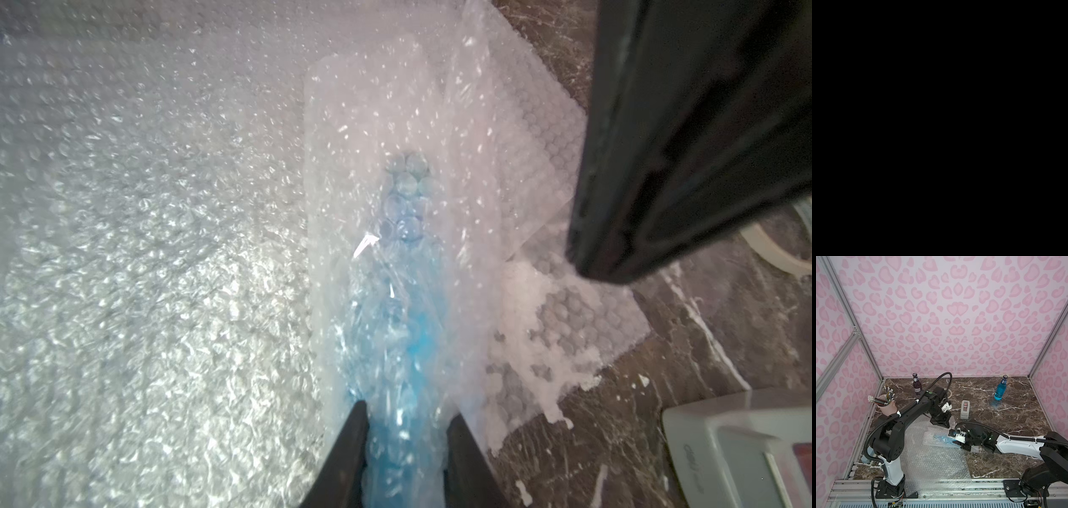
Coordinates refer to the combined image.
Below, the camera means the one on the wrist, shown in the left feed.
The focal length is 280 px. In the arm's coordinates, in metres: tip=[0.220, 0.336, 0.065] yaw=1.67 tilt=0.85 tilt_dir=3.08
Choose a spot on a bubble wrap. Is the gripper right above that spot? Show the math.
Bubble wrap: pixel (168, 263)
Where the gripper would land: (385, 401)
Error right in the image ≈ -0.118 m
Error up in the image ≈ 0.062 m
Image right, in the arm's axes = (cos(yaw), sin(yaw)) = (cos(1.67), sin(1.67)) = (-0.099, 0.995)
Image up, in the arm's axes = (-sin(yaw), cos(yaw)) = (-0.995, -0.099)
Move = error right · image right + error up · image up = -0.118 · (-0.099, 0.995) + 0.062 · (-0.995, -0.099) = (-0.050, -0.124) m
New position = tip + move = (0.220, 0.336) + (-0.050, -0.124) = (0.170, 0.212) m
Distance to move = √((-0.050)² + (-0.124)²) = 0.134 m
Lined up (within 0.02 m)? 0.134 ≥ 0.02, so no
